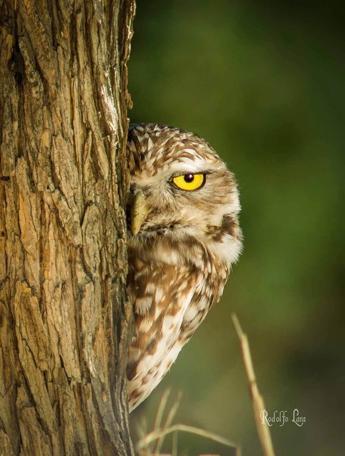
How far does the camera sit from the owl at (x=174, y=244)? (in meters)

Approx. 0.484 metres.

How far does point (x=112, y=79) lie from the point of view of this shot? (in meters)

Approx. 0.414 metres.

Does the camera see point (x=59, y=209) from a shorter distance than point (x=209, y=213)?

Yes.

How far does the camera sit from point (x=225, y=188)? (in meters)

Approx. 0.512 metres.

